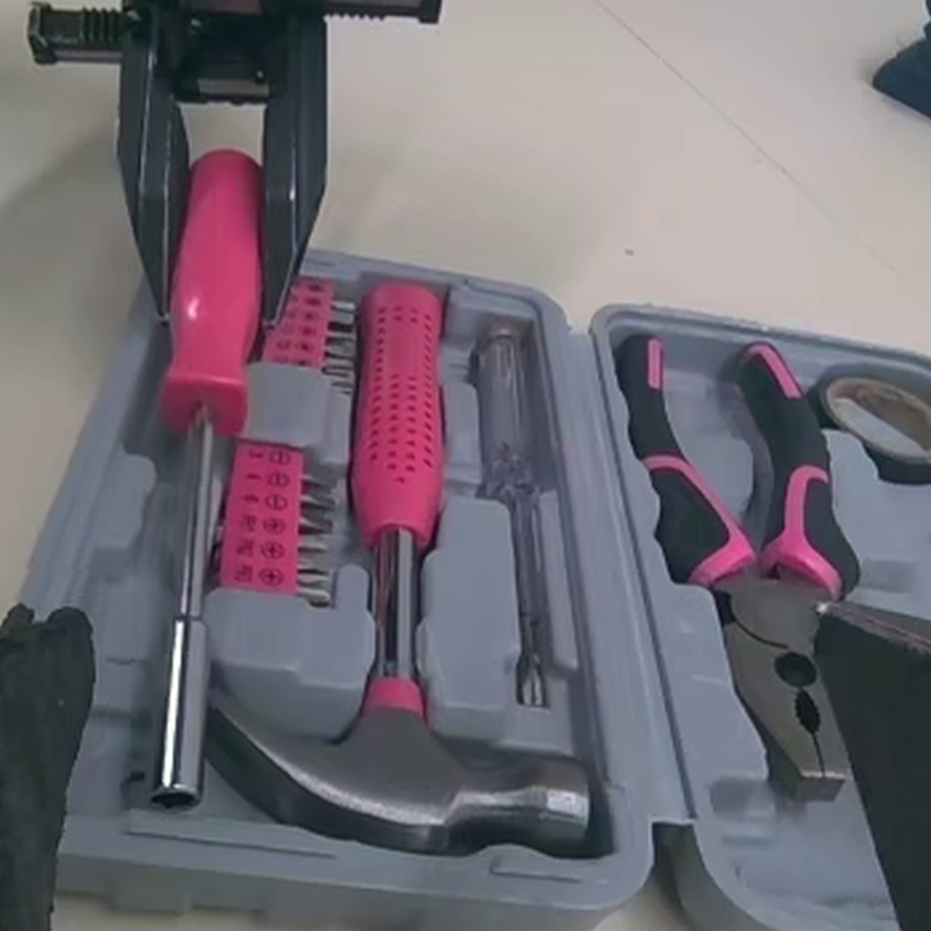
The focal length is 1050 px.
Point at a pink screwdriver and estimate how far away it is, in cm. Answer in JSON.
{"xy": [395, 474], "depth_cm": 23.3}
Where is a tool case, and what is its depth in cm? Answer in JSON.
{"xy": [772, 873], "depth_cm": 19.8}
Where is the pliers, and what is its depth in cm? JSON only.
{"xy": [772, 581], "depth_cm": 23.5}
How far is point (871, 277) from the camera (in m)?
0.41
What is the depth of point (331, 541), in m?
0.23
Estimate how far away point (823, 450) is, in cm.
27.0
